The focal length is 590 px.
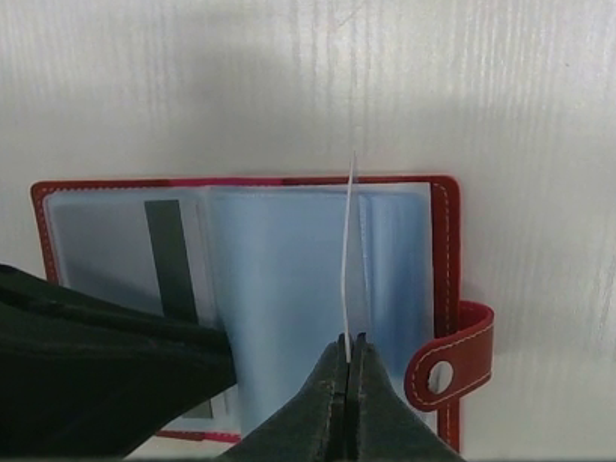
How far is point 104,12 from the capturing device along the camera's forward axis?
0.215 meters

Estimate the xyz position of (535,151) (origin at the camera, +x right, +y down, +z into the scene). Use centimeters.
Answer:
(6.9, -2.4, 17.5)

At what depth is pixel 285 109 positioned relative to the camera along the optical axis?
19.9cm

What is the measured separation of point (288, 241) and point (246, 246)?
16mm

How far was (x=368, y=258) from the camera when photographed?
188 mm

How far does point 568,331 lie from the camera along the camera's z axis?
0.181 metres

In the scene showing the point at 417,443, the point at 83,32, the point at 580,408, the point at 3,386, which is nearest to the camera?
the point at 417,443

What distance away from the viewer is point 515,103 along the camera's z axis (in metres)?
0.175

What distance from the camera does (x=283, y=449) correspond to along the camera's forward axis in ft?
0.269

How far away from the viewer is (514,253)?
7.19 inches

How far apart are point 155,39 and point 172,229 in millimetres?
64

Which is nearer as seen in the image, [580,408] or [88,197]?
[580,408]

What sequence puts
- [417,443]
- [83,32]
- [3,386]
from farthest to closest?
[83,32] > [3,386] > [417,443]

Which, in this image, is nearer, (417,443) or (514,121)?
(417,443)

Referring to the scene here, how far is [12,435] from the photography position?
0.565ft

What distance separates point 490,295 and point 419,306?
0.024 meters

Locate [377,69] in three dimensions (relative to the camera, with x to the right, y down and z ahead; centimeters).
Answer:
(2.2, -5.0, 18.7)

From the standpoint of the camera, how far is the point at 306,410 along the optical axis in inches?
3.89

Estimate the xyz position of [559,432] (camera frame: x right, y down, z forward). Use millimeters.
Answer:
(85, 68, 188)

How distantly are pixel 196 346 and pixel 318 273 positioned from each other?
49mm

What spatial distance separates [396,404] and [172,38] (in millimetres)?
155

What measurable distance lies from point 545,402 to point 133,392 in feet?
0.442

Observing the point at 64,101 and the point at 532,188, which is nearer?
the point at 532,188
